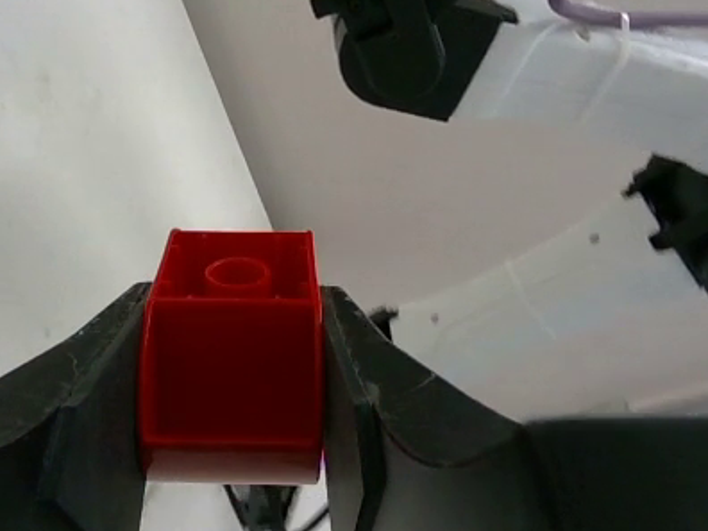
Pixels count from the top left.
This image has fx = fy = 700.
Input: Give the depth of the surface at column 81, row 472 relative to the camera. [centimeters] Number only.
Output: 8.1
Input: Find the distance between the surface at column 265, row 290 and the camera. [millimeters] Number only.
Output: 134
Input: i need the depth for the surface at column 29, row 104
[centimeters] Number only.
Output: 39.8
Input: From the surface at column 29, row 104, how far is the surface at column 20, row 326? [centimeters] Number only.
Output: 14.4
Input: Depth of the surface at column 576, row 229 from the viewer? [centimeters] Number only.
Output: 46.5
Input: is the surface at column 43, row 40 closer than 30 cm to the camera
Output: No
